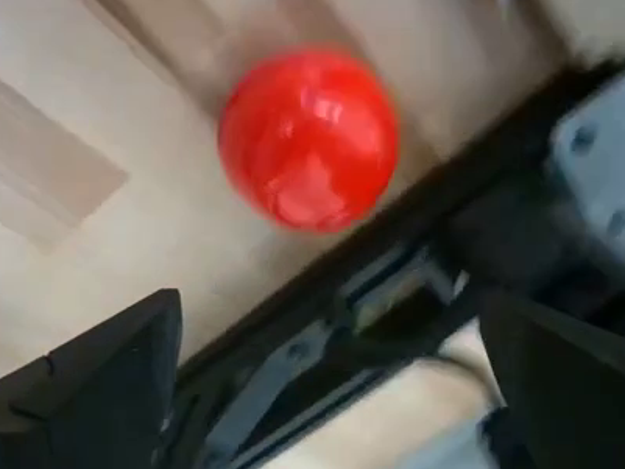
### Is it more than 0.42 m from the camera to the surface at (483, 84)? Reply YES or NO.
NO

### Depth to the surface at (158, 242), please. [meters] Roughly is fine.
0.18 m

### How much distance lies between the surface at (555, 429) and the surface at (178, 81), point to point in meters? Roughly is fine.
0.13 m

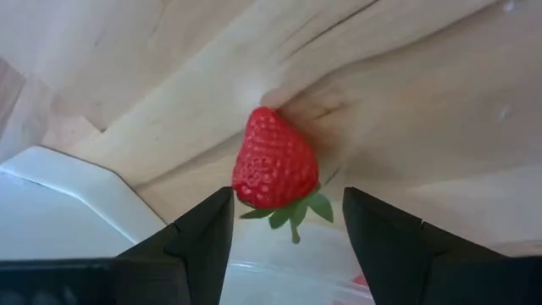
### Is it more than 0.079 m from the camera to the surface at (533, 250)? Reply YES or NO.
YES

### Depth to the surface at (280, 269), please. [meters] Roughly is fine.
0.20 m

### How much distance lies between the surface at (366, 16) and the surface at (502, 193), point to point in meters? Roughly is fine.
0.08 m

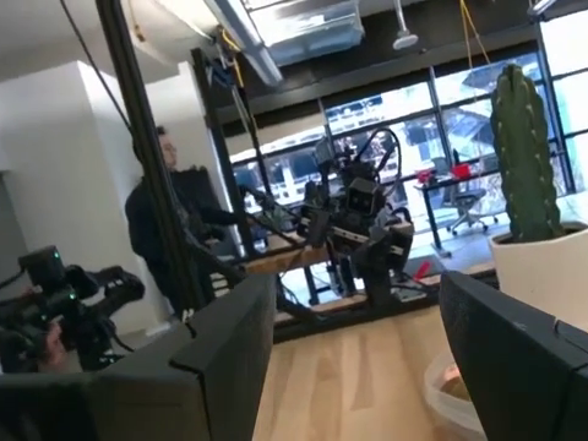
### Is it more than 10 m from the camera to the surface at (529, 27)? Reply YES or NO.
NO

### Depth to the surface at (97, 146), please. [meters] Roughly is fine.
3.80 m

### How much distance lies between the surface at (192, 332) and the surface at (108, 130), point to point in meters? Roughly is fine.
4.23 m

